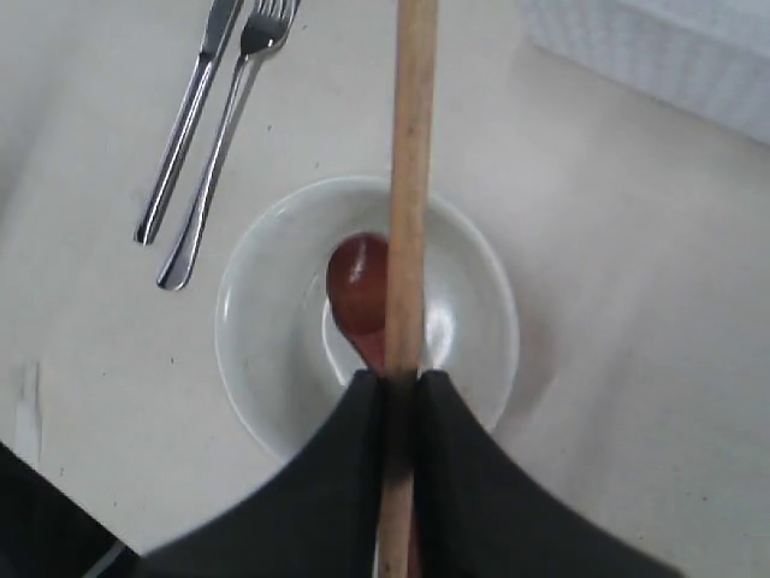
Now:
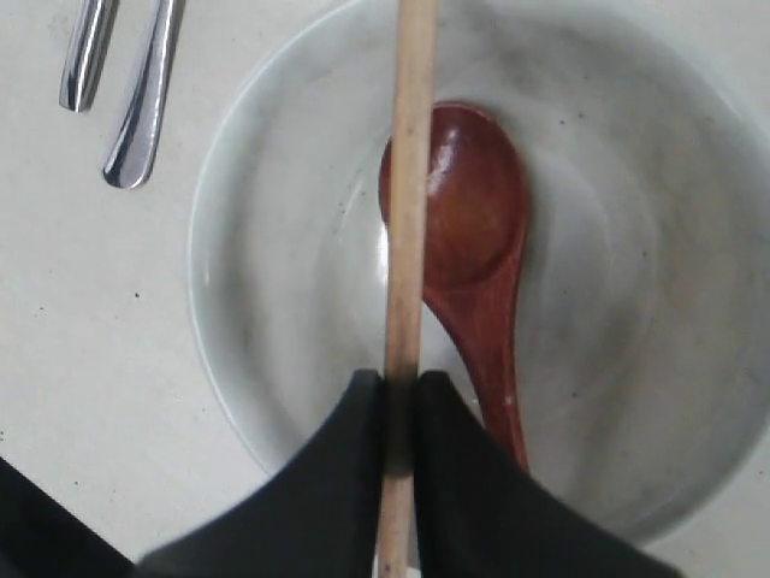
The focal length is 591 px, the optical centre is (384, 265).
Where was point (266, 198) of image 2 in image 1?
[261, 286]
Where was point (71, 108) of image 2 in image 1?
[141, 242]
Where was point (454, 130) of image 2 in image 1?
[364, 247]
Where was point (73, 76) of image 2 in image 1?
[143, 224]
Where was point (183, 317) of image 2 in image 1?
[203, 374]
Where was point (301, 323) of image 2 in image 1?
[280, 362]
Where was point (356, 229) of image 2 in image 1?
[315, 308]
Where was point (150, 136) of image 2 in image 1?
[190, 257]
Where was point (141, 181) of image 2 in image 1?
[182, 285]
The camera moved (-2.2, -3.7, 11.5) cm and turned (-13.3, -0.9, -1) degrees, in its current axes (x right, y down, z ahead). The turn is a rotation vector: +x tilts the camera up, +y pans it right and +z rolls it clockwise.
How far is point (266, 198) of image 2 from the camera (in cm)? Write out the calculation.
In image 1: (261, 286)
Lens distortion: small
With the camera's turn undone = (261, 286) rotated by (13.3, 0.9, 1) degrees = (269, 145)
Shift in y = 145 - 198 = -53 px
Pixels from centre = 145 - 265 = -120 px
Depth = (focal length * move down - pixels from centre * move ahead) / shift = (591 * (-3.7) - (-120) * 11.5) / (-53) = (-2186.7 - (-1380)) / (-53) = -806.7 / (-53) = 15.2 cm
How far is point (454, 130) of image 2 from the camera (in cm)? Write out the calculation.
In image 1: (364, 247)
Lens distortion: small
With the camera's turn undone = (364, 247) rotated by (13.3, 0.9, 1) degrees = (374, 106)
Shift in x = 374 - 454 = -80 px
Pixels from centre = 374 - 384 = -10 px
Depth = (focal length * move right - pixels from centre * move ahead) / shift = (591 * (-2.2) - (-10) * 11.5) / (-80) = (-1300.2 - (-115)) / (-80) = -1185.2 / (-80) = 14.8 cm
